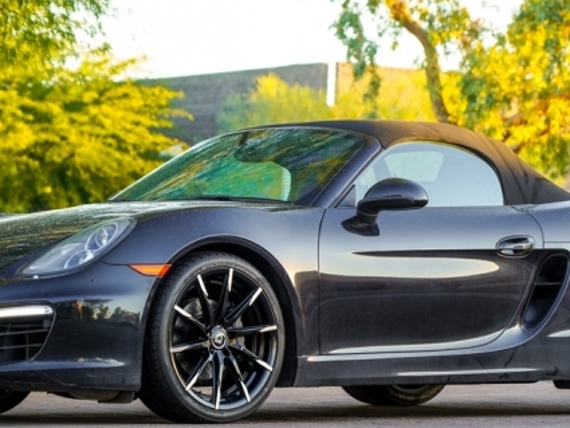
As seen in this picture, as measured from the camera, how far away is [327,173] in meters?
8.10

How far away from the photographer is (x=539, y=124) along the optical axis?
2891cm

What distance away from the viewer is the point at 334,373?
7.79 meters

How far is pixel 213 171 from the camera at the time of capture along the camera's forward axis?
8.48m

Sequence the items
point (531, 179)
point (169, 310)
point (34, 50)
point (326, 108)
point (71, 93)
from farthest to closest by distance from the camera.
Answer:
point (326, 108) > point (71, 93) > point (34, 50) > point (531, 179) > point (169, 310)

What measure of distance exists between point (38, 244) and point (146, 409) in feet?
6.15

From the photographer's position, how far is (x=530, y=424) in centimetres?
816

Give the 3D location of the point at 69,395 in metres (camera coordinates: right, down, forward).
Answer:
(-0.92, 0.77, 7.32)

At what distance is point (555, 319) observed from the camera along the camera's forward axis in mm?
8521

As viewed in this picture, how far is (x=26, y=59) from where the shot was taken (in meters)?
15.8

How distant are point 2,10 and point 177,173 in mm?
6774

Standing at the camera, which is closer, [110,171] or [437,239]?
[437,239]

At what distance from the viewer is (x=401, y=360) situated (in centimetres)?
803

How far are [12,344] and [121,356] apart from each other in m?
0.46

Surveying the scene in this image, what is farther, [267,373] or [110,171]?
[110,171]

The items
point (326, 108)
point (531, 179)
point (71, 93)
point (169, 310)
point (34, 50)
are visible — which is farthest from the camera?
point (326, 108)

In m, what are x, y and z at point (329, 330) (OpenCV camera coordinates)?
(0.20, 0.53, 7.78)

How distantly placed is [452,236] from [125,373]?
1.90 meters

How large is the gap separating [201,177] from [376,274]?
109cm

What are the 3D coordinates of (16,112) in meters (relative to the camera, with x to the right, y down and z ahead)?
(-5.67, -2.15, 36.31)

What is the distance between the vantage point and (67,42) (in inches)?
617

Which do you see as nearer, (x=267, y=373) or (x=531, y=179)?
(x=267, y=373)

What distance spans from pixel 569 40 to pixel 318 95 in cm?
3078
